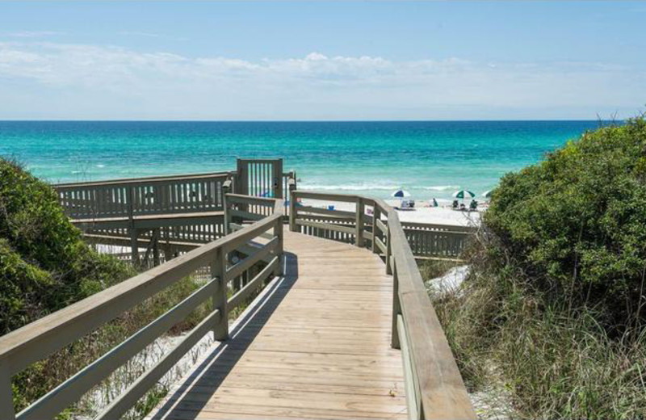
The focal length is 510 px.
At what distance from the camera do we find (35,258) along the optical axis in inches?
246

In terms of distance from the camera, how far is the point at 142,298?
319cm

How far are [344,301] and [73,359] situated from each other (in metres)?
2.99

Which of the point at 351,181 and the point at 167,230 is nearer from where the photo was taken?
the point at 167,230

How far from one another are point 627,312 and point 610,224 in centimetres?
79

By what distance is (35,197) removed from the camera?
666cm

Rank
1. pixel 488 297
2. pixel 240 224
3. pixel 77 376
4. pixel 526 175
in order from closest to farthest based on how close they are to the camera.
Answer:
1. pixel 77 376
2. pixel 488 297
3. pixel 526 175
4. pixel 240 224

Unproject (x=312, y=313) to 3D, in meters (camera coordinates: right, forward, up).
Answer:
(-0.12, 5.79, -1.17)

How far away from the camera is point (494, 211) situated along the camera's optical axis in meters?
6.35

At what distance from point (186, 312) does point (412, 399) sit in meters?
1.89

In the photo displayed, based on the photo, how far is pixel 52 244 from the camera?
6.60 meters

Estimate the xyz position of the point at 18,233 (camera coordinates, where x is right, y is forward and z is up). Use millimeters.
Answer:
(-3588, 6059, -280)

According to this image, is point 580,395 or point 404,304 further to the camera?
point 580,395

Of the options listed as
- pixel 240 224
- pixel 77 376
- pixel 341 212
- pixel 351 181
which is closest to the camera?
pixel 77 376

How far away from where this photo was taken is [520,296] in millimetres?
5047

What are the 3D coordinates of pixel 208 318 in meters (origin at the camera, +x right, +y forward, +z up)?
(-1.01, 4.54, -0.96)

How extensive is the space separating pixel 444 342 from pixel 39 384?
13.1ft

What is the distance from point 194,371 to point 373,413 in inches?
60.0

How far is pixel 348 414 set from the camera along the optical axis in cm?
342

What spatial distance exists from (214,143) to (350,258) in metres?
70.3

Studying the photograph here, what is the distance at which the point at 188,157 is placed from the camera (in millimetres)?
57688

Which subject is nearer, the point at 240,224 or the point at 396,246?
the point at 396,246

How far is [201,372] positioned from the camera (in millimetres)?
4113
